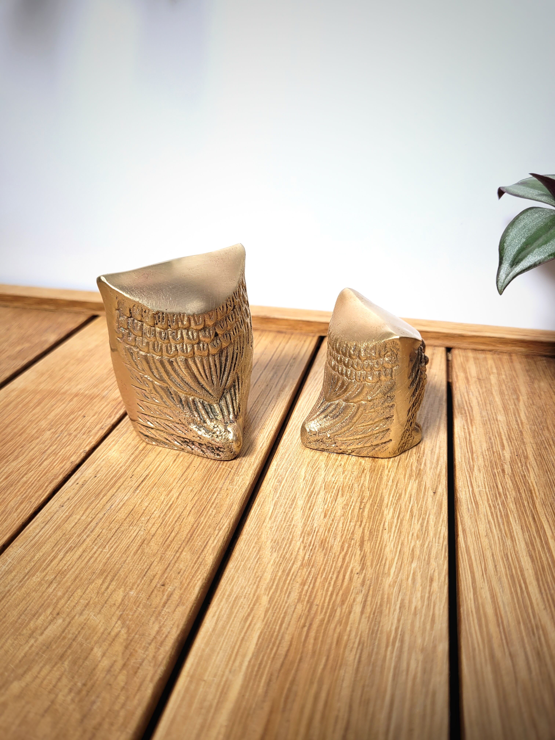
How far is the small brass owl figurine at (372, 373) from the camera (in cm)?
32.0
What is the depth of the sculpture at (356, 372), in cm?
32.0
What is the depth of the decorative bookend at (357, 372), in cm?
32.0
